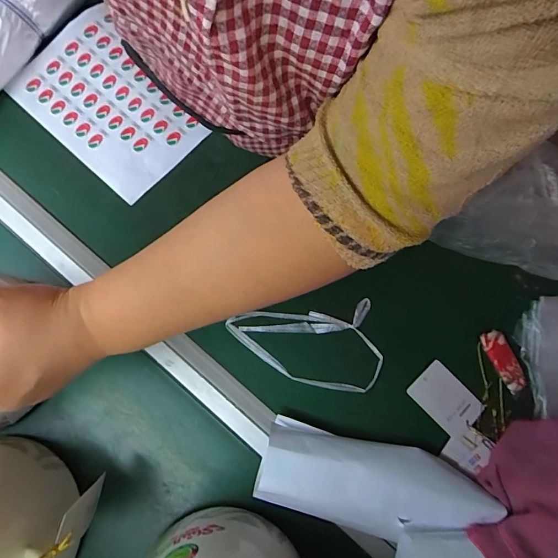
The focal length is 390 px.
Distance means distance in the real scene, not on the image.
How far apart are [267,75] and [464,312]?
0.357 metres

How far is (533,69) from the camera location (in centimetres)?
15.3

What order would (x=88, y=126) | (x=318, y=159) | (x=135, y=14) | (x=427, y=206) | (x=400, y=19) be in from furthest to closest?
1. (x=88, y=126)
2. (x=135, y=14)
3. (x=318, y=159)
4. (x=427, y=206)
5. (x=400, y=19)

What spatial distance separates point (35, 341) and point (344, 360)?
29.5 cm

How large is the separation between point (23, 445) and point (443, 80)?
43.9 centimetres

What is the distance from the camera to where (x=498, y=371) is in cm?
42.2

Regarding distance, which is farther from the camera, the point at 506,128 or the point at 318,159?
the point at 318,159

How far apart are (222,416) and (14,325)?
229mm

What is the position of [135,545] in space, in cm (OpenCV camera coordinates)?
(-13.9, 25.8, 37.5)

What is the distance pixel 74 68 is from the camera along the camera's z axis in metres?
0.485

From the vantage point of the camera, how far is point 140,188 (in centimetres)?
45.6

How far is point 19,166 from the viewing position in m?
0.458

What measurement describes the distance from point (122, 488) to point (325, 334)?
26.3 centimetres

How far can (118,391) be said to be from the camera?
1.378 ft

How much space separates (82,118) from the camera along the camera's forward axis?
0.474 meters

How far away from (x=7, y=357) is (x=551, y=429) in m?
0.474

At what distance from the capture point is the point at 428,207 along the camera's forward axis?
0.708 ft

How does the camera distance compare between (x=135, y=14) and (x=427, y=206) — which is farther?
(x=135, y=14)

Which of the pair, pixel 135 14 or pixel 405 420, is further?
pixel 405 420

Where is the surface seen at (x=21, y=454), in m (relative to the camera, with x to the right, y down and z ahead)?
(-0.236, 0.161, 0.356)

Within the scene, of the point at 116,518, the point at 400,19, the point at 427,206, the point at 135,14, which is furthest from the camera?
the point at 116,518

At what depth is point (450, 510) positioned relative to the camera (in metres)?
0.359

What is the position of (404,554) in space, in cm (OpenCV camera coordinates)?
(11.3, 24.8, 34.8)
